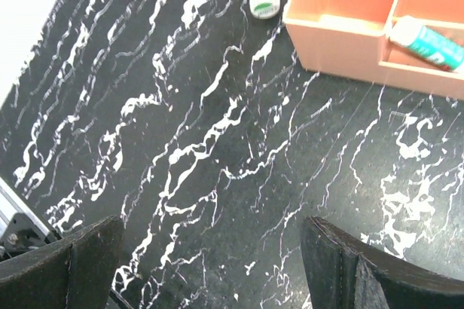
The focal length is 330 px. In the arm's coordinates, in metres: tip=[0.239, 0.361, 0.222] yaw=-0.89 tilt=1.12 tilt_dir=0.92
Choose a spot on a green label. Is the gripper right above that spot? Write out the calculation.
Green label: pixel (435, 48)
Going straight down, the gripper lands at: (303, 234)
Error right in the picture ≈ 0.125 m
Error up in the picture ≈ 0.142 m
Picture right, in the arm's axes = (cos(yaw), sin(yaw)) = (cos(-0.89), sin(-0.89)) = (0.629, -0.777)
Picture up, in the arm's axes = (-sin(yaw), cos(yaw)) = (0.777, 0.629)
Move = error right × picture right + error up × picture up = 0.125 × (0.629, -0.777) + 0.142 × (0.777, 0.629) = (0.189, -0.008) m
Goal = tip + move = (0.239, 0.361) + (0.189, -0.008) = (0.428, 0.353) m
Length of the move = √(0.189² + (-0.008)²) = 0.189 m
Lined up (within 0.02 m)? 0.189 ≥ 0.02, so no
